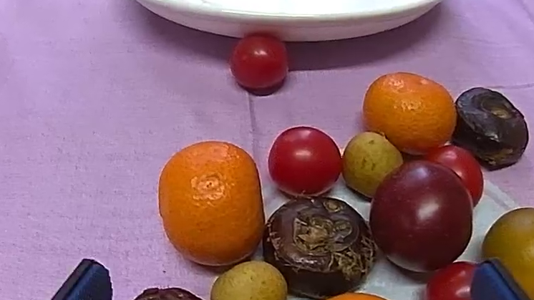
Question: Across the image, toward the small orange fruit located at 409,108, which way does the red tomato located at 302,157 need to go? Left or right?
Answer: right

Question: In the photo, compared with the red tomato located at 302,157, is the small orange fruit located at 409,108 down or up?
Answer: up

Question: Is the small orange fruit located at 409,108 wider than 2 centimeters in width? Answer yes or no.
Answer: yes

